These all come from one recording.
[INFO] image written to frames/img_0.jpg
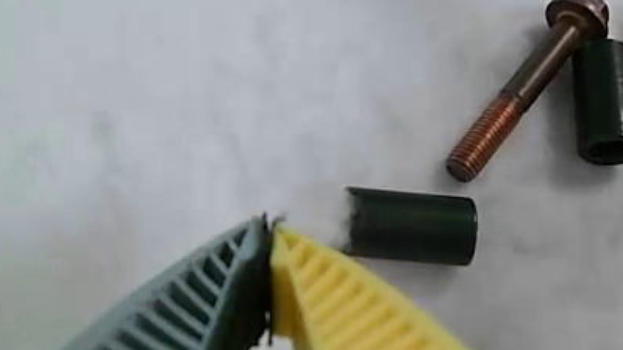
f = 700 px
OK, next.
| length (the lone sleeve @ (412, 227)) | 3.3 cm |
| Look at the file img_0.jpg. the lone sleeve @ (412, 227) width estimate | 1.7 cm |
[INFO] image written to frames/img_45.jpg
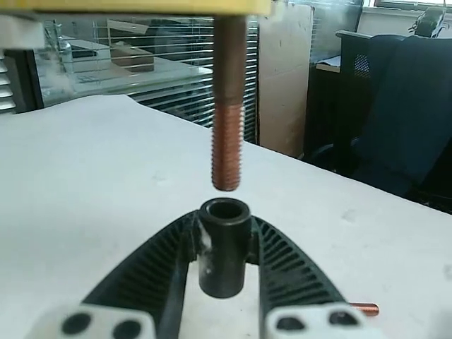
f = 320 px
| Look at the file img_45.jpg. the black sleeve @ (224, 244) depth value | 11.9 cm |
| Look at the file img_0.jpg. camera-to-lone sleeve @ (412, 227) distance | 17.7 cm |
